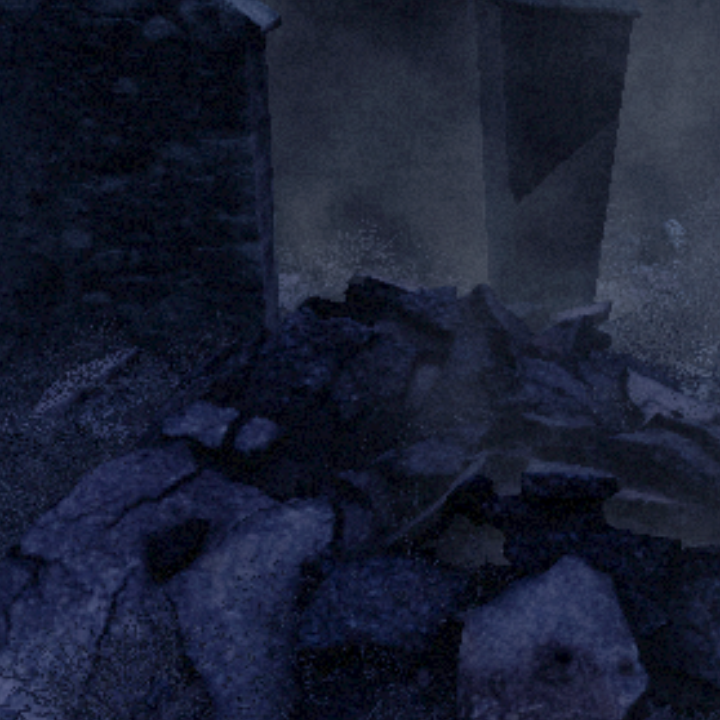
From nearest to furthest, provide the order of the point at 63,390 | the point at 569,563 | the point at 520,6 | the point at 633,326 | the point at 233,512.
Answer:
the point at 569,563, the point at 233,512, the point at 520,6, the point at 63,390, the point at 633,326

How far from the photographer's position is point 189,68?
4210 mm

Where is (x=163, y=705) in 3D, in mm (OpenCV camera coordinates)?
(-603, 1097, 3053)

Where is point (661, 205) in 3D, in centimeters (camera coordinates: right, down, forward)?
(261, -133, 669)

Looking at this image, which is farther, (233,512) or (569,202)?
(569,202)

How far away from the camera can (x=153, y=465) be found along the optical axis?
3686 mm

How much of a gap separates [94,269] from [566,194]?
2.73 m

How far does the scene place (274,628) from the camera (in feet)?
10.3

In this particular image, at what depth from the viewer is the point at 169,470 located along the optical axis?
3.65 m

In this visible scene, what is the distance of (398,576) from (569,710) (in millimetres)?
807

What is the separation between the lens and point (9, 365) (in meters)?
4.88

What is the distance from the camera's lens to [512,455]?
3.45 meters

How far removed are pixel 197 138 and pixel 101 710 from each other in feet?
8.68

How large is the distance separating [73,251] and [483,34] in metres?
2.76

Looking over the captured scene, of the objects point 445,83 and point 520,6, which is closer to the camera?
point 520,6

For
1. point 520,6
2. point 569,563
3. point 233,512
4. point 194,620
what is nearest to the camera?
point 569,563

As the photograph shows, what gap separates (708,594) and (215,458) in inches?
82.1

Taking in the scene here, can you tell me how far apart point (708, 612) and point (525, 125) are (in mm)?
2886

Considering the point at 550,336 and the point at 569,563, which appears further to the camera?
the point at 550,336

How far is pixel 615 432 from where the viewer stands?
12.4 feet

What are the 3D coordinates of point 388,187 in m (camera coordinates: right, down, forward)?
(0.23, -1.30, 6.05)

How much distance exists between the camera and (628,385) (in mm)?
4149

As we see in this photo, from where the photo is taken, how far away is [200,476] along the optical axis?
363cm
